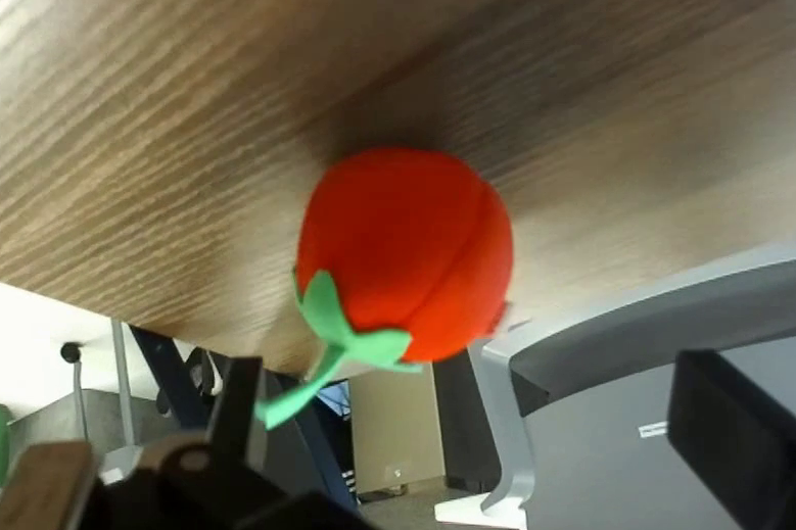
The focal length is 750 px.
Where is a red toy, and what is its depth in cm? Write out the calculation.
Location: (406, 238)
Edge pixels: (295, 276), (495, 323)
Size in pixels = sqrt((495 - 295)^2 + (323 - 276)^2) = 205 px
Real size: about 4.7 cm
Distance = focal length * real size / size in pixels = 750 * 4.7 / 205 = 17.2 cm
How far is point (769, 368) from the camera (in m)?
0.769
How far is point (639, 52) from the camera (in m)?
0.152
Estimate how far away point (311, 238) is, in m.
0.170
